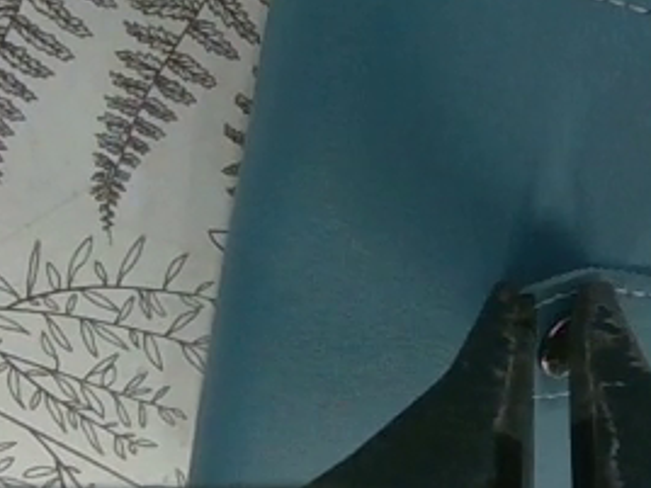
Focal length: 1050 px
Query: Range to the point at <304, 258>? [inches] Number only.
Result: 6.0
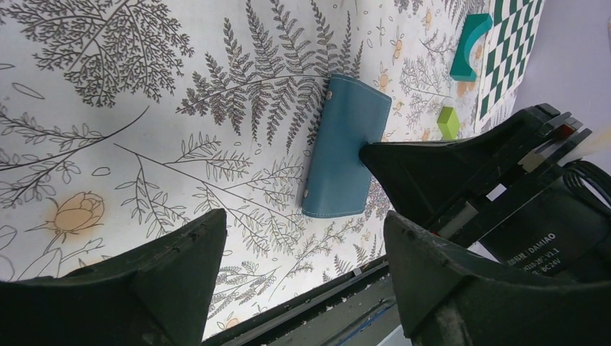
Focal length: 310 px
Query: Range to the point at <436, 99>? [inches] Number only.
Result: 14.8
